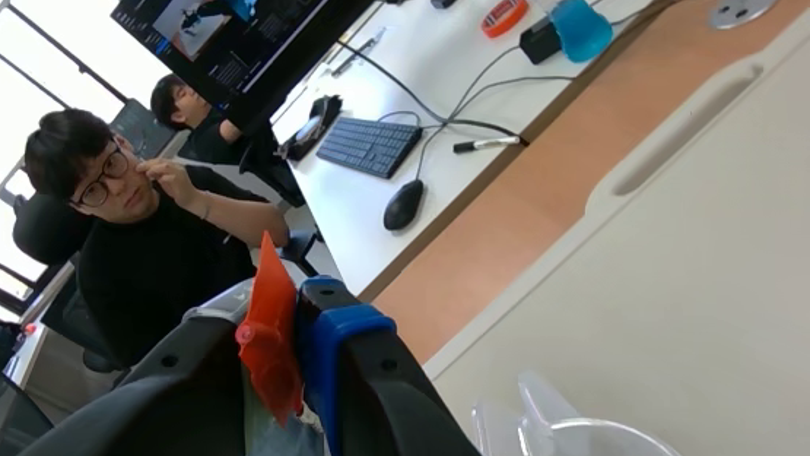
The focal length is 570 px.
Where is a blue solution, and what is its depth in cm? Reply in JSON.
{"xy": [584, 31], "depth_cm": 80.0}
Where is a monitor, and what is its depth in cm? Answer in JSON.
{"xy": [241, 13], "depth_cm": 115.3}
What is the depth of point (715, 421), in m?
0.239
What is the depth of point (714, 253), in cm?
28.0
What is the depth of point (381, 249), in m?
0.928
